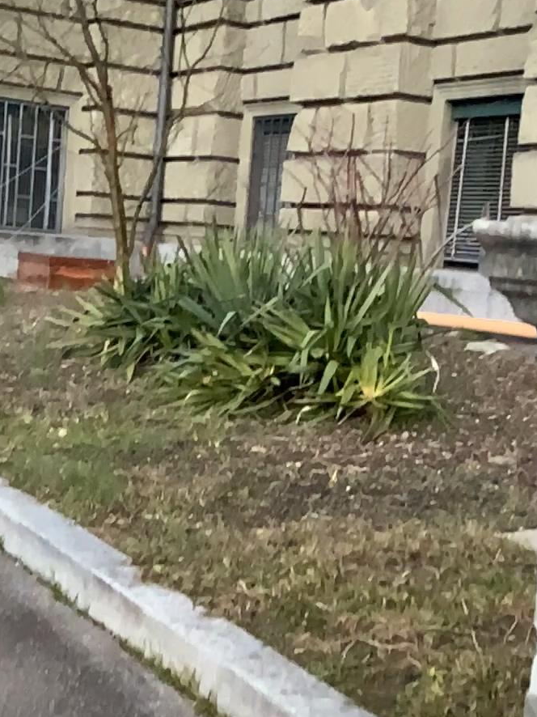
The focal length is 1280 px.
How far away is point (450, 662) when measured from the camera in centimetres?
266

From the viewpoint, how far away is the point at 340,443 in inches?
192

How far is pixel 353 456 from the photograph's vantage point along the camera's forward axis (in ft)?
15.2

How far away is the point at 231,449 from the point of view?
4797 mm

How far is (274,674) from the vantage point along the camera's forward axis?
2.65m

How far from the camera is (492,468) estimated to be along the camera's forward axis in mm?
4406

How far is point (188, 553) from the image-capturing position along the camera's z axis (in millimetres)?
3460
